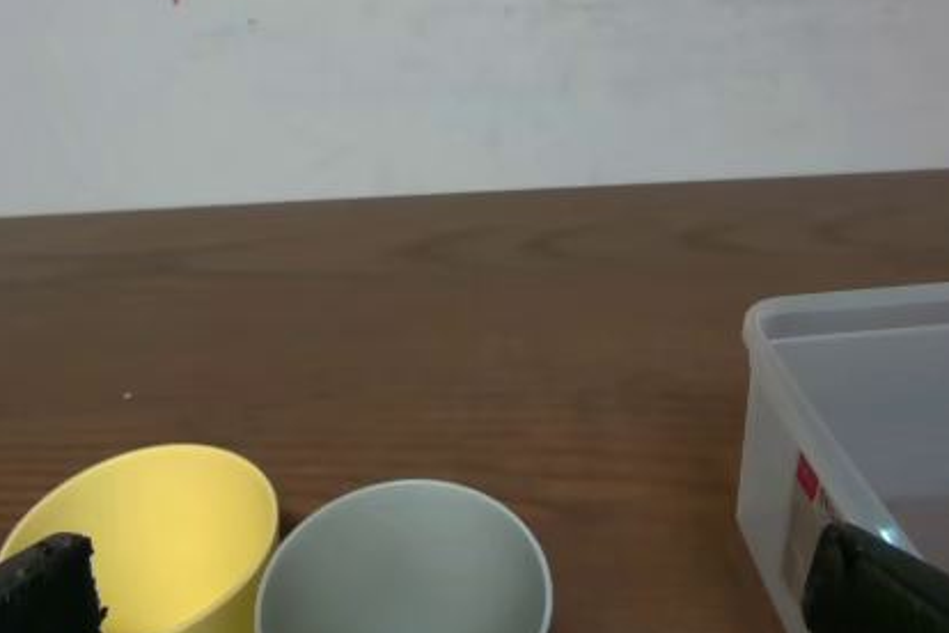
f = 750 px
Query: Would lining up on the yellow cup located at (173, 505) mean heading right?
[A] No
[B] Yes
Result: A
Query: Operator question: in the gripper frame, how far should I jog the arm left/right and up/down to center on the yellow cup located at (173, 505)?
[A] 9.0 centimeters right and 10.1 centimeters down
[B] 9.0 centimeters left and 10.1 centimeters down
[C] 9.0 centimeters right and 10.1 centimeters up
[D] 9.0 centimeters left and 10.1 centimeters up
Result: B
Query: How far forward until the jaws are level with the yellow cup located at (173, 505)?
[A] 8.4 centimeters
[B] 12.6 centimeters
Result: B
